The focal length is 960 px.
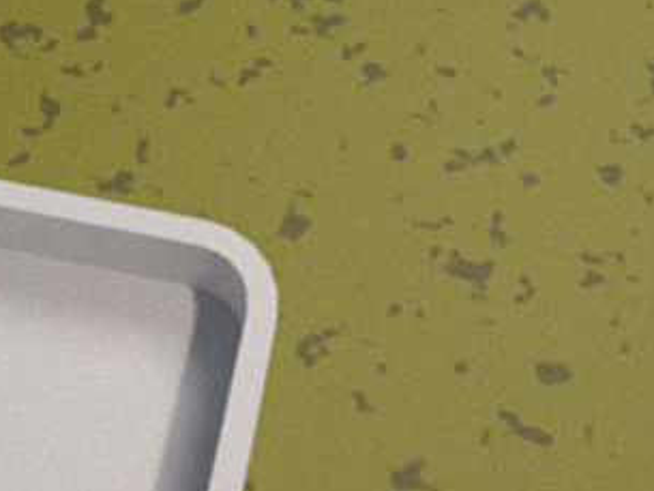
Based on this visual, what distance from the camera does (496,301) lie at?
228 mm

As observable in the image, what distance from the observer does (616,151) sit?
252 millimetres

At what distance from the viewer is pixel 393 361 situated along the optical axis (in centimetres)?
21.8

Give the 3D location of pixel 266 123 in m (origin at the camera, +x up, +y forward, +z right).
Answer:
(0.031, 0.244, -0.015)

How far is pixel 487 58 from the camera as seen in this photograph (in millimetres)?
261

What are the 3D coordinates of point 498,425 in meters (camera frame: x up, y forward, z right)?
(-0.039, 0.214, 0.037)

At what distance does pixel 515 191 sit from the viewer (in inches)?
9.55

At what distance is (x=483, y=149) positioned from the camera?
247 millimetres

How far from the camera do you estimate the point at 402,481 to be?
206mm

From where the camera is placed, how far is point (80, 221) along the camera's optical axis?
0.198 m

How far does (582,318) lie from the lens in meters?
0.229
